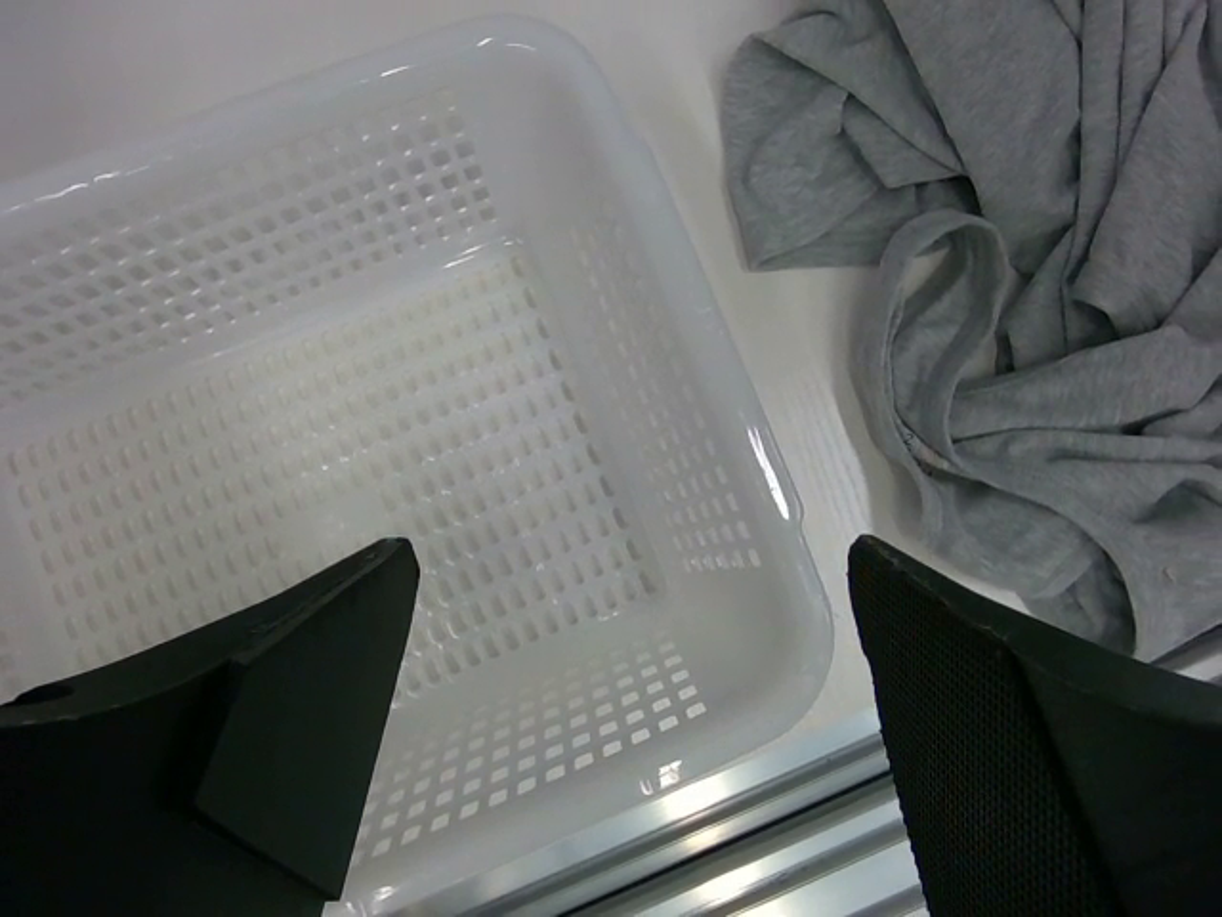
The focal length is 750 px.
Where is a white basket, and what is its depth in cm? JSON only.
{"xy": [392, 297], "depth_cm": 34.9}
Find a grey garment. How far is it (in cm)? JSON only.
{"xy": [1033, 142], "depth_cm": 32.8}
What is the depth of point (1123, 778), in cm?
6.5
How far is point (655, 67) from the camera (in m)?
0.37
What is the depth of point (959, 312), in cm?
34.8
